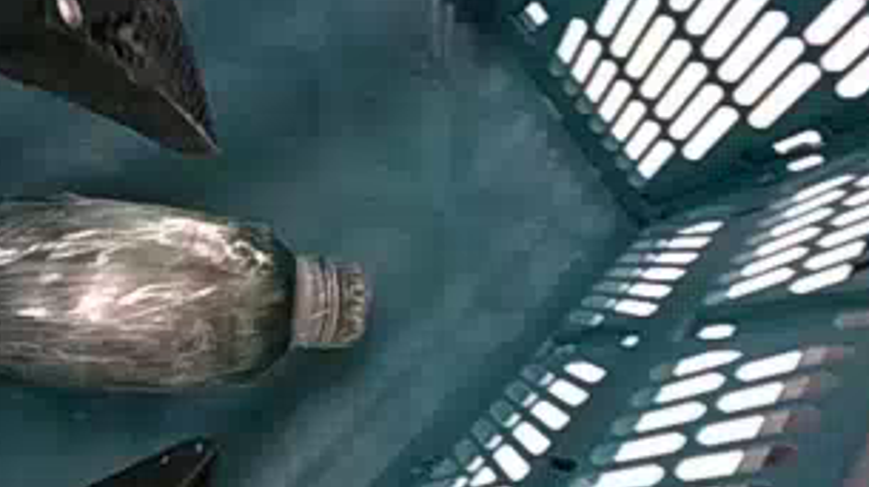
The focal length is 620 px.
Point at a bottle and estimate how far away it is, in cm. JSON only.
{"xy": [135, 297], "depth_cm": 19.6}
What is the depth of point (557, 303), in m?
0.360
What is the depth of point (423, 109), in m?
0.341
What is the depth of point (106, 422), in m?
0.256
